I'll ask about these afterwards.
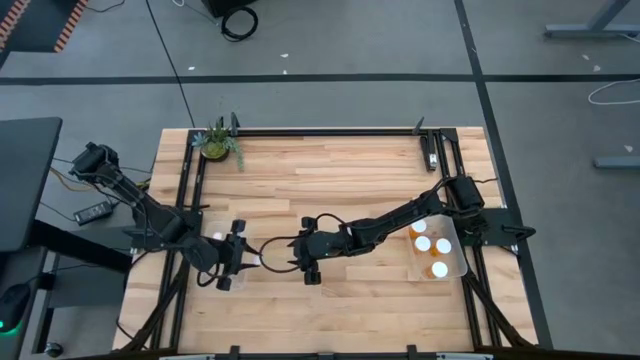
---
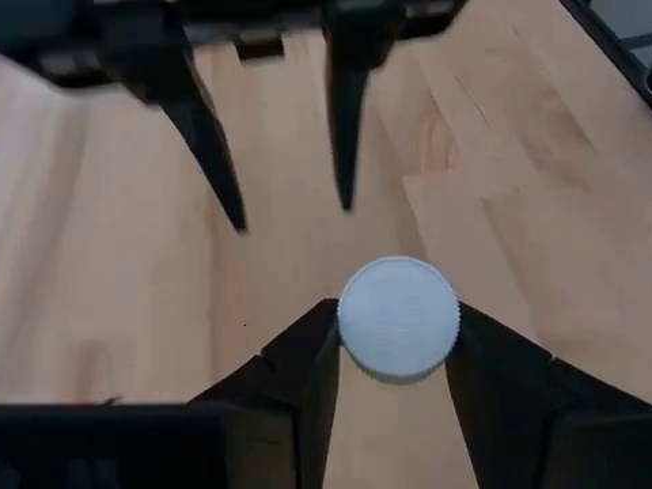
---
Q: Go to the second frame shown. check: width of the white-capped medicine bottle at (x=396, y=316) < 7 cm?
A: Yes.
